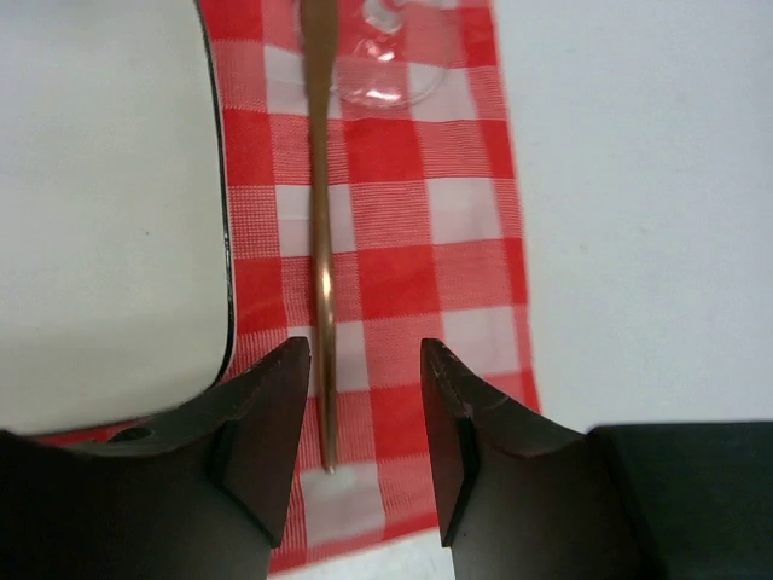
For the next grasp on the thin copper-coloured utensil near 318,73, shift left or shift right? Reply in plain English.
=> Aligning the TCP with the thin copper-coloured utensil near 318,73 requires a shift to the left.
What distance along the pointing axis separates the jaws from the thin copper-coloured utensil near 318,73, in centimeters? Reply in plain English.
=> Only counting the approach direction, the thin copper-coloured utensil near 318,73 is forward of the fingertip plane by 11.0 centimeters.
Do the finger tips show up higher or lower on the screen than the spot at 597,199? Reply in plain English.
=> The finger tips are lower in the 2D image.
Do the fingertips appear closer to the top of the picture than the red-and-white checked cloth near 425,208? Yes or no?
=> No.
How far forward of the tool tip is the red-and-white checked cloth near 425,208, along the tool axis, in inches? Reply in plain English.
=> To be level with the red-and-white checked cloth near 425,208, the gripper must still advance 2.9 inches.
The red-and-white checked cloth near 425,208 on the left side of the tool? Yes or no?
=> No.
